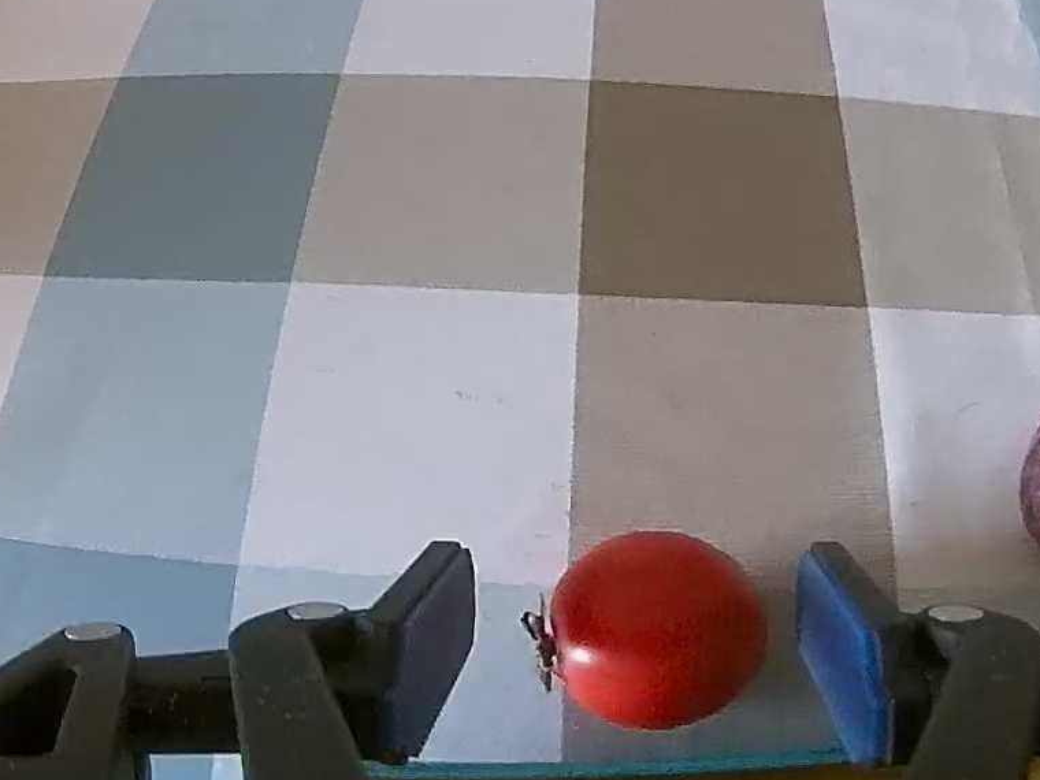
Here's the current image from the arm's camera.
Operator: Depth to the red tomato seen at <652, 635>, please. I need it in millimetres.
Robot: 152 mm.
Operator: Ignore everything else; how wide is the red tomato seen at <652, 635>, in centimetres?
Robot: 3.4 cm.
